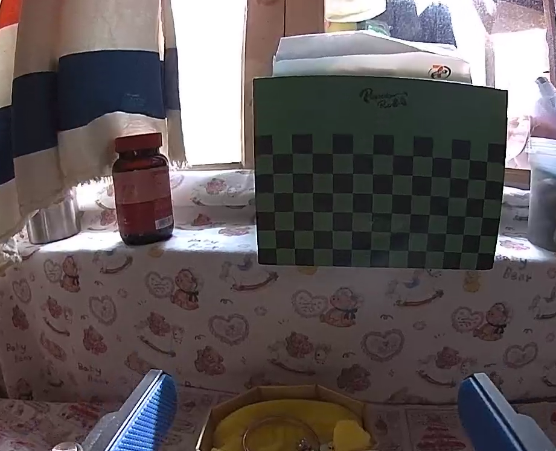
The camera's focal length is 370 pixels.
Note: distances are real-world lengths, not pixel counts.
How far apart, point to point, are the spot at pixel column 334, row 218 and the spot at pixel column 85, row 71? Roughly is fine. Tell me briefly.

Around 237 mm, point to point.

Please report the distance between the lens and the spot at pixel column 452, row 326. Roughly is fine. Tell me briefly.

Close to 277 mm.

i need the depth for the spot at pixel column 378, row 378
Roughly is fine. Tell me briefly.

About 301 mm from the camera.

